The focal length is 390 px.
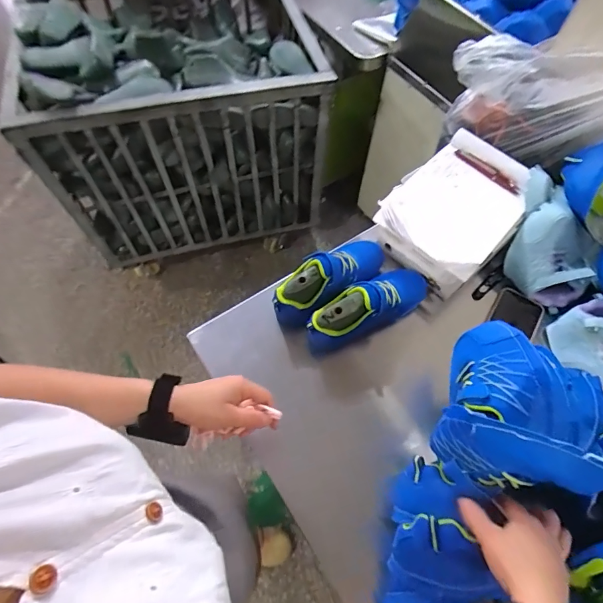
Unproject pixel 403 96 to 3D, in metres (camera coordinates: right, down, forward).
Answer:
(0.340, -0.685, 1.260)

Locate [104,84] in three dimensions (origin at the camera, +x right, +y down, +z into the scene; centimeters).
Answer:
(-52.6, -58.0, 101.7)

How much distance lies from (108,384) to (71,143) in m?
0.860

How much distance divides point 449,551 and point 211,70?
3.883ft

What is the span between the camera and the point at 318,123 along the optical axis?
109.6 centimetres

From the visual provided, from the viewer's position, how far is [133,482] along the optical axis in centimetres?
27.6

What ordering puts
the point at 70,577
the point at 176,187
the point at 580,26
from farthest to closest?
the point at 176,187
the point at 580,26
the point at 70,577

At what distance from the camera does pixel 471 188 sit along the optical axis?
70.8 centimetres

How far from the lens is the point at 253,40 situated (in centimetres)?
134.4

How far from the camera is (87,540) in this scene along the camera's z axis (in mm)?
233

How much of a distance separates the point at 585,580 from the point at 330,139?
4.879ft

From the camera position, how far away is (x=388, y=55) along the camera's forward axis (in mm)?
1128

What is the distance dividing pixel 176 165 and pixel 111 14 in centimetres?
62.5

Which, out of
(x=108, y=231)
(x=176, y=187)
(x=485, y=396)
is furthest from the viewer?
(x=108, y=231)

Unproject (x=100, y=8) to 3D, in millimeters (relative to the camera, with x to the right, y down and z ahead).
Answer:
(-636, -928, 1195)

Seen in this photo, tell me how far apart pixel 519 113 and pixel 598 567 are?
684 mm

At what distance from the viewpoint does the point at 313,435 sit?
79.1 cm

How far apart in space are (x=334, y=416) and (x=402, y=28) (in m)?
1.038

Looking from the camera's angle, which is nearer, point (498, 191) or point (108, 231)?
point (498, 191)

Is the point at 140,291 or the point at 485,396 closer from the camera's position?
the point at 485,396

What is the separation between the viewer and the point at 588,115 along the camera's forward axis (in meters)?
0.617

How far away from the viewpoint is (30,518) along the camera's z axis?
21.5cm

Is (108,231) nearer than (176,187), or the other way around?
(176,187)
